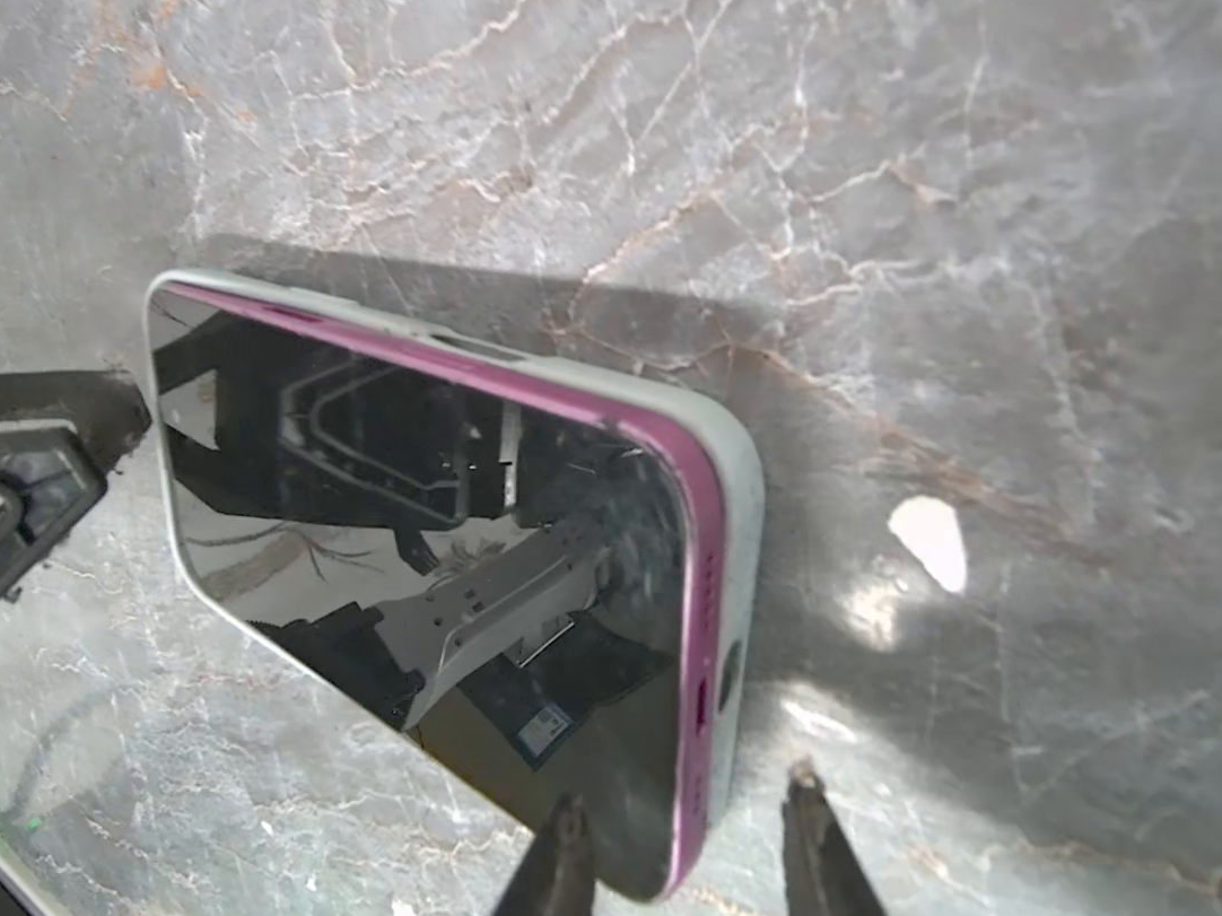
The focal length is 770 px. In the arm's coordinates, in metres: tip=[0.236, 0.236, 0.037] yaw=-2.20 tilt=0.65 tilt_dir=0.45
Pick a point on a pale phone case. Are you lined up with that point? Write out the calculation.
Pale phone case: pixel (744, 503)
Where the gripper would land if lowered straight down: (750, 754)
Error right in the image: about -0.002 m
Error up in the image: about 0.035 m
Image right, in the arm's axes = (cos(yaw), sin(yaw)) = (cos(-2.20), sin(-2.20)) = (-0.589, -0.808)
Image up, in the arm's axes = (-sin(yaw), cos(yaw)) = (0.808, -0.589)
Move = error right * image right + error up * image up = -0.002 * (-0.589, -0.808) + 0.035 * (0.808, -0.589) = (0.029, -0.019) m
Target = tip + move = (0.236, 0.236) + (0.029, -0.019) = (0.265, 0.217) m
Distance to move = sqrt(0.029^2 + (-0.019)^2) = 0.035 m
Lined up (within 0.02 m)? 0.035 >= 0.02, so no
